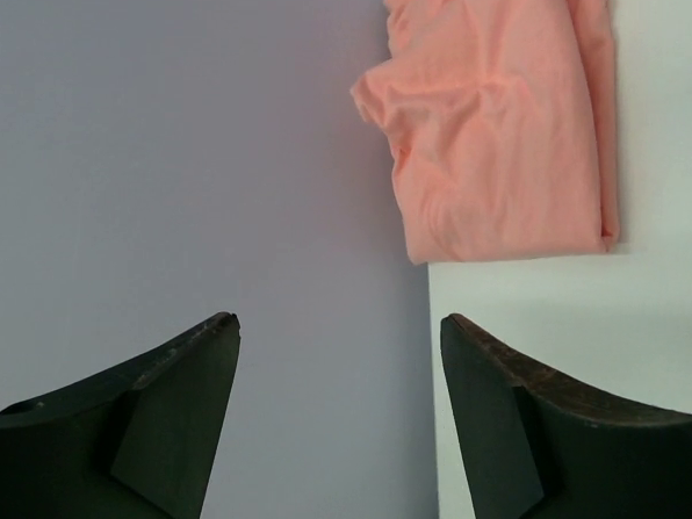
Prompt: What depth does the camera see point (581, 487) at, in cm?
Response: 5.8 cm

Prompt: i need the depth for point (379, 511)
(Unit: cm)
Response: 46.0 cm

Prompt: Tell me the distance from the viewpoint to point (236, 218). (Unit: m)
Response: 0.409 m

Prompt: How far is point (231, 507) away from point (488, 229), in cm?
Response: 33.1 cm

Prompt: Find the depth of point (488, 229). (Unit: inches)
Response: 12.5 in

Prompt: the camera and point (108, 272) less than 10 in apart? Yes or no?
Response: no

